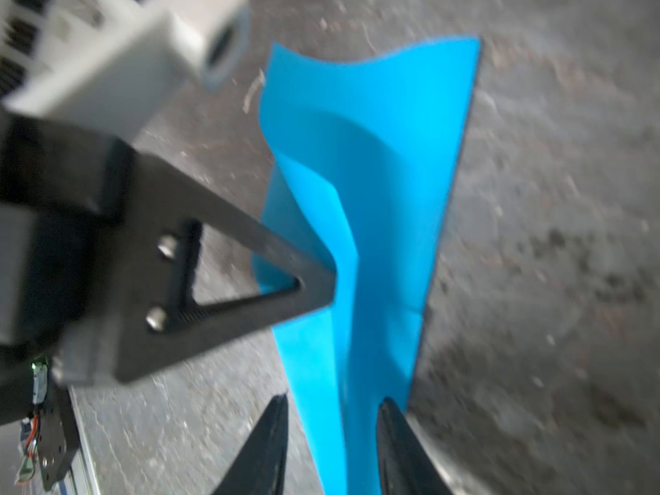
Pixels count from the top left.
Input: wrist camera vertical offset from the gripper's centerline to the blue paper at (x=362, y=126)
a) up by 75 millimeters
b) down by 75 millimeters
Output: a
Input: Which direction and how far sideways to align the fingertips with the blue paper?
Output: Right by 15 millimeters.
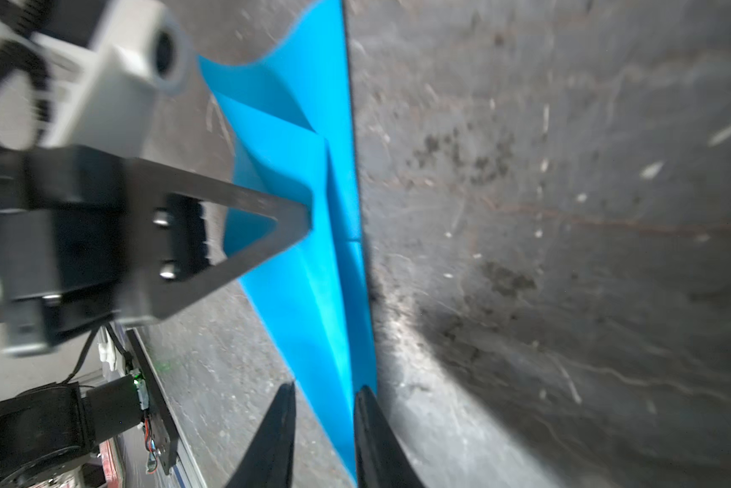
Input: wrist camera vertical offset from the gripper's centerline to the blue paper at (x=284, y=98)
a) down by 81 millimeters
b) up by 81 millimeters
Output: b
Input: Which direction and how far sideways to align the fingertips with the blue paper?
Output: Left by 19 millimeters.
